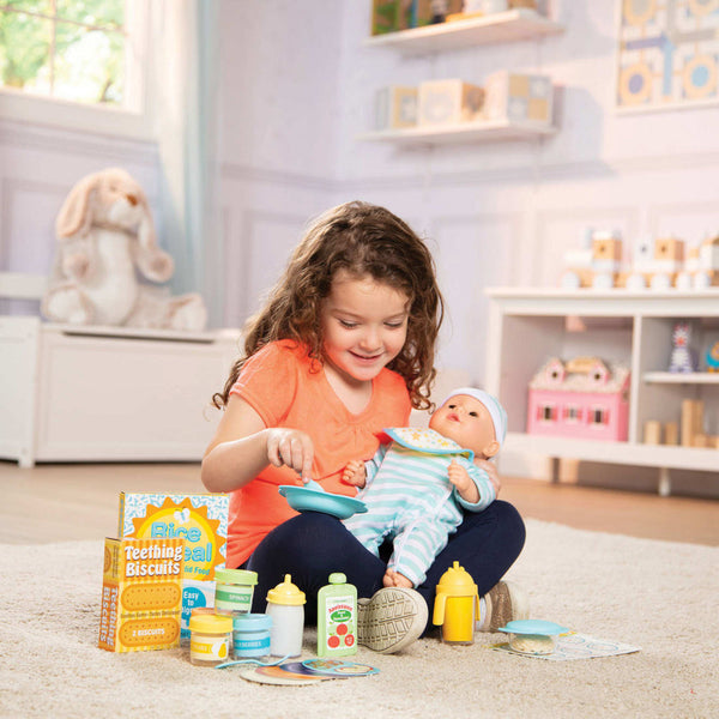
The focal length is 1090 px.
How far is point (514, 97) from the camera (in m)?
3.787
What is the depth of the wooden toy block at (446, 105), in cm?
394.5
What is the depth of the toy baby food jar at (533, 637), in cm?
125.4
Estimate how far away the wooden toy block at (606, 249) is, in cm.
348.0
